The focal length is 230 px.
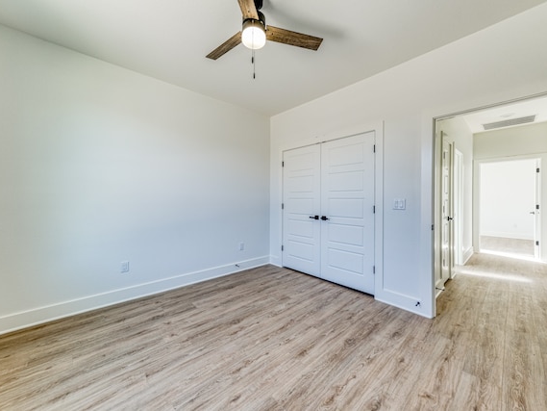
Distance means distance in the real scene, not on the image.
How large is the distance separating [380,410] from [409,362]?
0.60 meters

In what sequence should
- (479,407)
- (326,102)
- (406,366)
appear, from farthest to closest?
(326,102)
(406,366)
(479,407)

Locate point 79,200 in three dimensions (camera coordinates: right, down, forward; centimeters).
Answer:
(-212, -5, 237)

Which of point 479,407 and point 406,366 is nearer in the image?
point 479,407

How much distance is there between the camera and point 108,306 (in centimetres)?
256

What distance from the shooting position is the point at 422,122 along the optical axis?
2.53 meters

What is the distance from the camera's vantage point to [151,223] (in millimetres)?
2911

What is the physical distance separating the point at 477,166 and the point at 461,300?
3.93 m

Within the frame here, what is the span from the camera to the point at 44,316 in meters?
2.19

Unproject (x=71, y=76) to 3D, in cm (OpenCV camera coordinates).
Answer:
(-215, -137, 232)

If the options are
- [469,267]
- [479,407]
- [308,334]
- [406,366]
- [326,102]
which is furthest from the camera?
[469,267]

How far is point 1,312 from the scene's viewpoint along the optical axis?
1.99 metres

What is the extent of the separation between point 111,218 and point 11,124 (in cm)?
122

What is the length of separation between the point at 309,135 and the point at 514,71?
7.34 ft

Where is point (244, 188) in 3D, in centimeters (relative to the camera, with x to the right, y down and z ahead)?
(-52, -30, 397)

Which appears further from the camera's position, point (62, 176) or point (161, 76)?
point (161, 76)

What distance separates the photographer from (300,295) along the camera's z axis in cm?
298

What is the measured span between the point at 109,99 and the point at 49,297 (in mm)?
2240

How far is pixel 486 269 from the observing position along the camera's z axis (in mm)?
4240

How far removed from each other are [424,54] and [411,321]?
2797 mm

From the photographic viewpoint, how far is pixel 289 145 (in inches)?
158

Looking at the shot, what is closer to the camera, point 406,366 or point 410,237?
point 406,366

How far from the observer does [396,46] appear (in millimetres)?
2345
